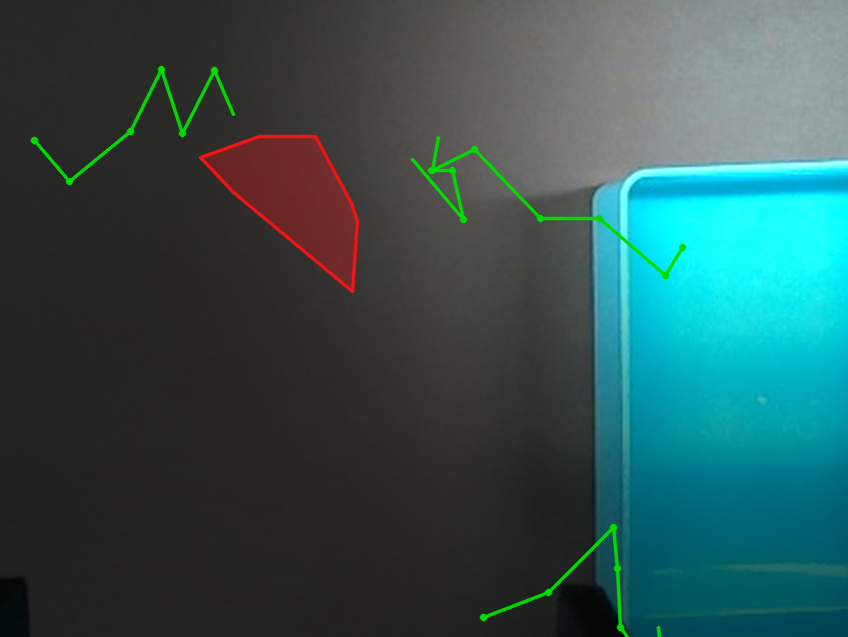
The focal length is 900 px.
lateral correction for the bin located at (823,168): right
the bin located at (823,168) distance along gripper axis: 34 centimetres
